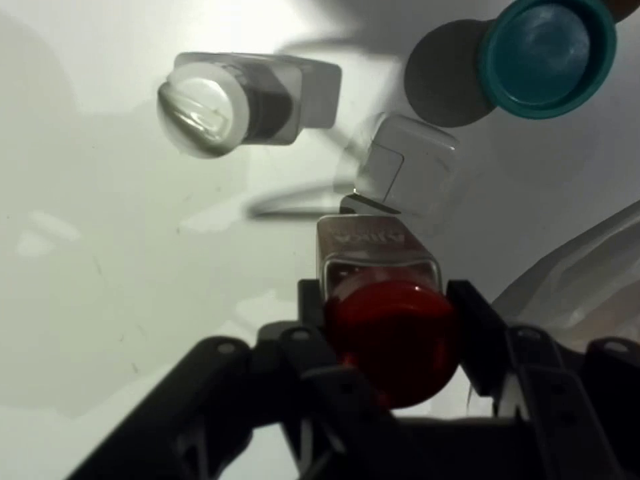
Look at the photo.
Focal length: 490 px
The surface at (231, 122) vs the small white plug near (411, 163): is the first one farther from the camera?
No
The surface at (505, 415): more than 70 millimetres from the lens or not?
Yes
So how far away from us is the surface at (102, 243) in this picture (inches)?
Somewhere near 12 inches.
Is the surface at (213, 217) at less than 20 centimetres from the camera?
No
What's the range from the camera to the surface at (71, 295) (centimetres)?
It's roughly 33 centimetres from the lens.
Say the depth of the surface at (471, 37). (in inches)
I'd estimate 10 inches.
